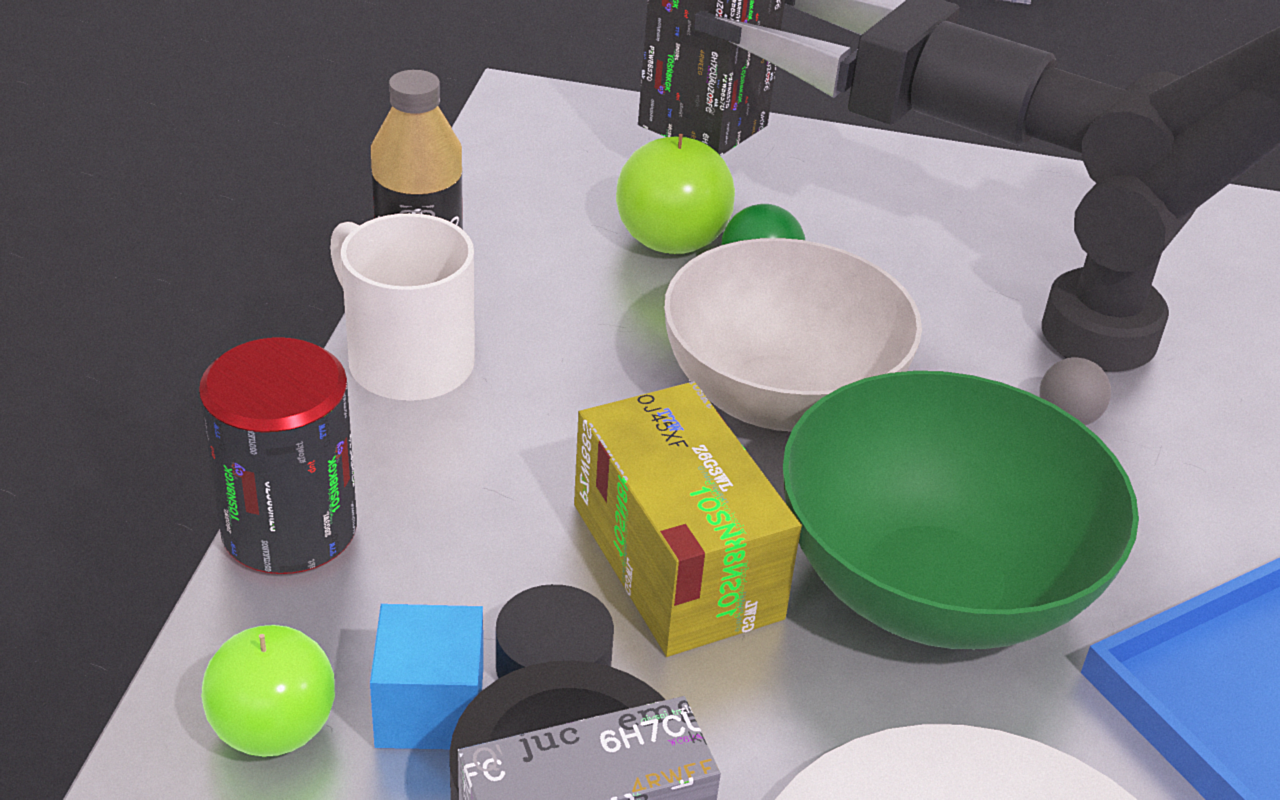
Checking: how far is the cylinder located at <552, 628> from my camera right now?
82.5 centimetres
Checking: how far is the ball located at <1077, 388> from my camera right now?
98.6 centimetres
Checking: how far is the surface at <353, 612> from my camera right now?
86.3 centimetres
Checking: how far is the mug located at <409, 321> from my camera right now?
95.8 centimetres
